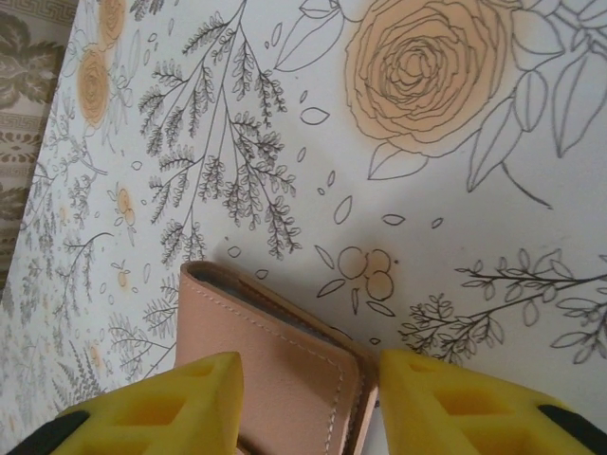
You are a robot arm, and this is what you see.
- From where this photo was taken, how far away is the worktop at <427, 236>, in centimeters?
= 8.7
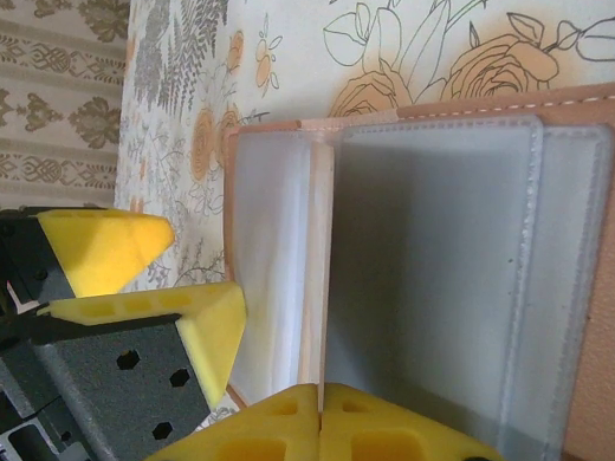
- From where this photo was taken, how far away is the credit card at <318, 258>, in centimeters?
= 13.1
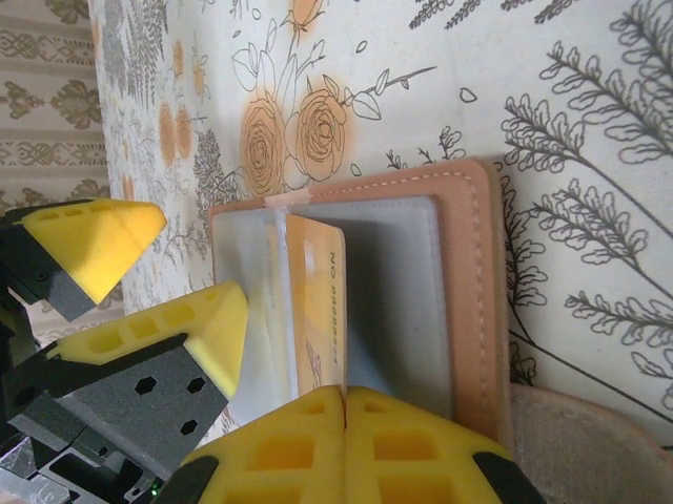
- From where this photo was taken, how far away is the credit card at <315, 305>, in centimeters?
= 10.7
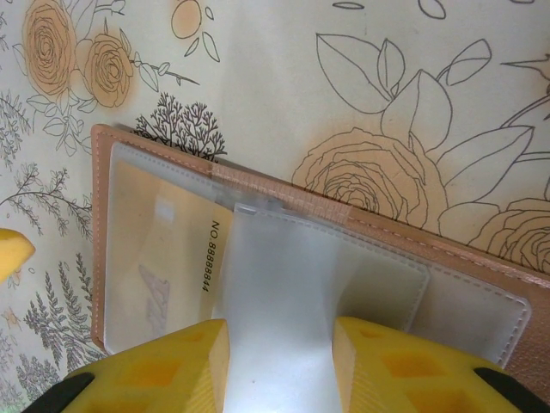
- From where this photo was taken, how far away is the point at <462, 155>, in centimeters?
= 7.4
